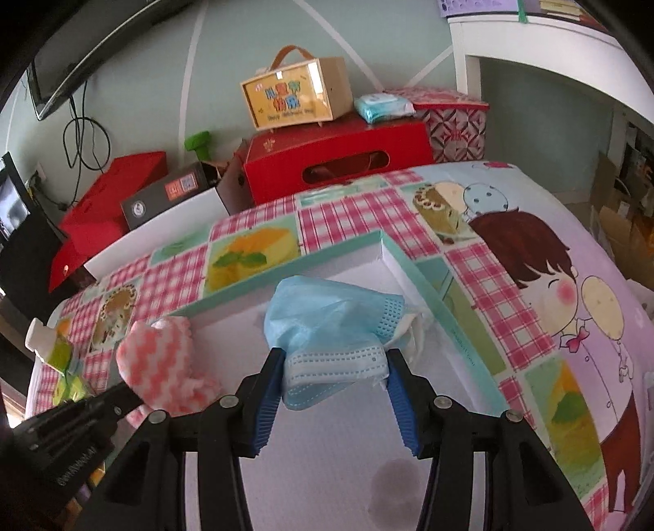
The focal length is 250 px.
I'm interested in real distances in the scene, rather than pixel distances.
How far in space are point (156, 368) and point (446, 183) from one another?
354 mm

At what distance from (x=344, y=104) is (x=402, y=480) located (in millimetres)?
557

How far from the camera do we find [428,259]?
0.684ft

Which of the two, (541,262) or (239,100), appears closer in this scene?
(541,262)

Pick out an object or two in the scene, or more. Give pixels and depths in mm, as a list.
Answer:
- crumpled blue face mask (327,323): 117 mm
- box wall (433,302): 154 mm

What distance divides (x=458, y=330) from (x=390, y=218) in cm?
15.6

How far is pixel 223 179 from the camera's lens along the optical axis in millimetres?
369

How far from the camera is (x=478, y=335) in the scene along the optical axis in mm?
155

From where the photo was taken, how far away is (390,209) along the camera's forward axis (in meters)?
0.26

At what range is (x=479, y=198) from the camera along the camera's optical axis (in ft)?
0.79

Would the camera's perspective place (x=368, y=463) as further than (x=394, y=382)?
Yes

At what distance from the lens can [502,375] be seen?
0.431 feet

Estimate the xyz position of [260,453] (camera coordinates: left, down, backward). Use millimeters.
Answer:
(46, 108, -133)

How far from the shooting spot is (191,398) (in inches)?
5.72

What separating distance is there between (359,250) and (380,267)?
0.02 m

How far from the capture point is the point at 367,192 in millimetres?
290

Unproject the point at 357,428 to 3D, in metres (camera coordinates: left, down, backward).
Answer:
(-0.016, 0.085, -0.134)

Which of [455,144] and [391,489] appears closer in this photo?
[391,489]
